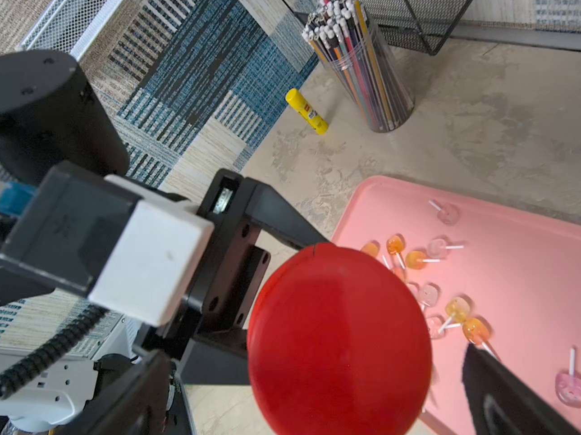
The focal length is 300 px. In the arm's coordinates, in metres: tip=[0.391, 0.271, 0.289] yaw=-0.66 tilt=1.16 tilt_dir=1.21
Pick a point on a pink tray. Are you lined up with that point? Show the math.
Pink tray: pixel (546, 259)
Spot straight below the gripper: (332, 375)
Gap right in the image ≈ 0.088 m
Gap up in the image ≈ 0.113 m
Image right, in the arm's axes = (cos(yaw), sin(yaw)) = (cos(-0.66), sin(-0.66)) = (0.790, -0.613)
Image up, in the arm's axes = (-sin(yaw), cos(yaw)) = (0.613, 0.790)
Move = gap right × image right + gap up × image up = 0.088 × (0.790, -0.613) + 0.113 × (0.613, 0.790) = (0.139, 0.035) m
Target = tip + move = (0.391, 0.271) + (0.139, 0.035) = (0.530, 0.306) m
Distance to move = √(0.139² + 0.035²) = 0.143 m
Lined up (within 0.02 m)? 0.143 ≥ 0.02, so no
